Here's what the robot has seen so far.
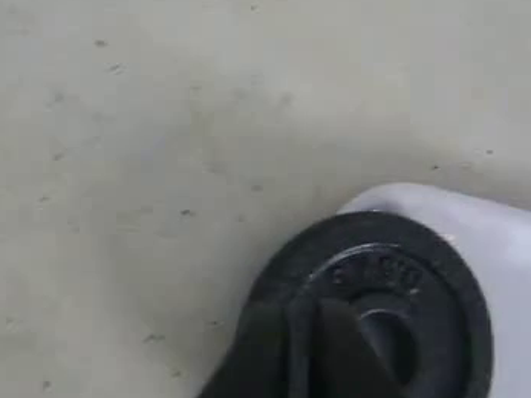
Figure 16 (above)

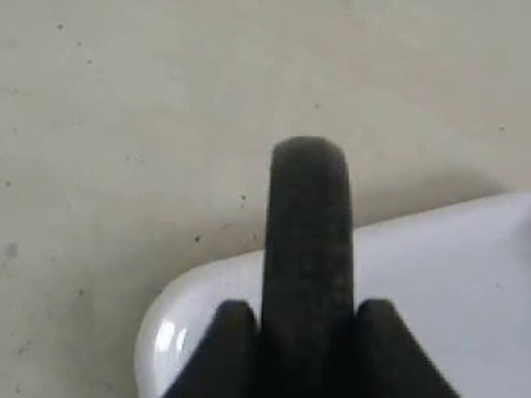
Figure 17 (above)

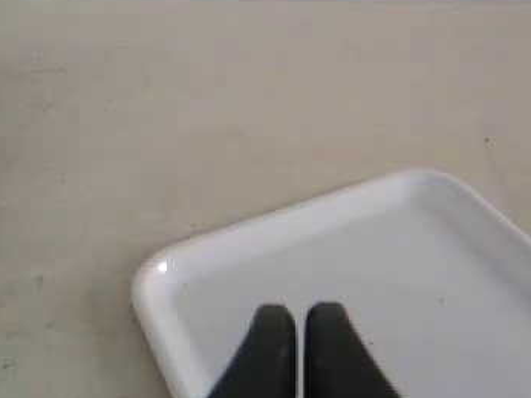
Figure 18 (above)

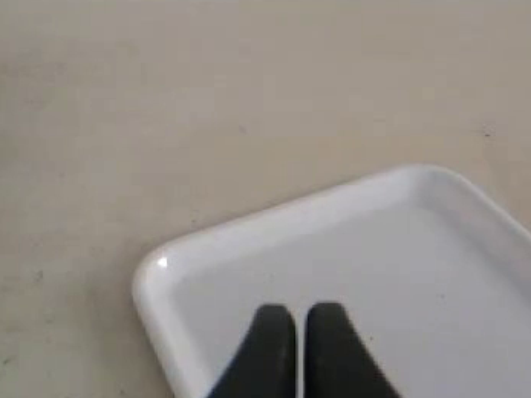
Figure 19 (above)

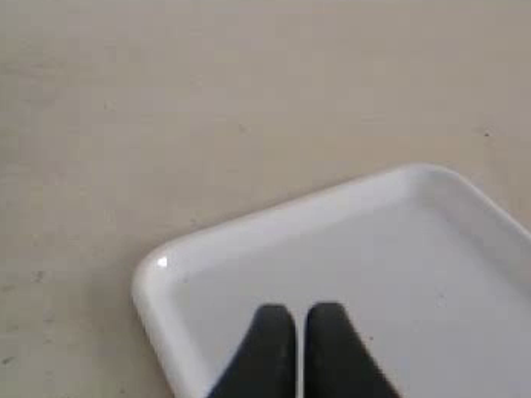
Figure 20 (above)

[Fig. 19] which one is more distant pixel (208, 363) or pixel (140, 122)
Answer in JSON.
{"value": "pixel (140, 122)"}
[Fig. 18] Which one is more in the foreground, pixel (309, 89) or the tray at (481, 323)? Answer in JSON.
{"value": "tray at (481, 323)"}
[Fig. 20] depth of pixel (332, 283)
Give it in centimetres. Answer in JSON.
{"value_cm": 37.7}
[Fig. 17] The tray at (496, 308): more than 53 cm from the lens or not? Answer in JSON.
{"value": false}
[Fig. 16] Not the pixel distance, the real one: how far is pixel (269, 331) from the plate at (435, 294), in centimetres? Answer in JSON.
{"value_cm": 16.0}
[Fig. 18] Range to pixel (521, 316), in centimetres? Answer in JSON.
{"value_cm": 36.2}
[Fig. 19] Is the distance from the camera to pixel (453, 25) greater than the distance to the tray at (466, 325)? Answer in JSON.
{"value": true}
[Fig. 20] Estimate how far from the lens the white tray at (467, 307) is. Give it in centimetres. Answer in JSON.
{"value_cm": 36.4}
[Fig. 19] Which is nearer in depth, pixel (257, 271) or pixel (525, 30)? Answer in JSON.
{"value": "pixel (257, 271)"}
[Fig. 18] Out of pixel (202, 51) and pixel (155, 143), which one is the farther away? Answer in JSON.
{"value": "pixel (202, 51)"}
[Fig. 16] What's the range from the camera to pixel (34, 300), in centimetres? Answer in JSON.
{"value_cm": 25.1}
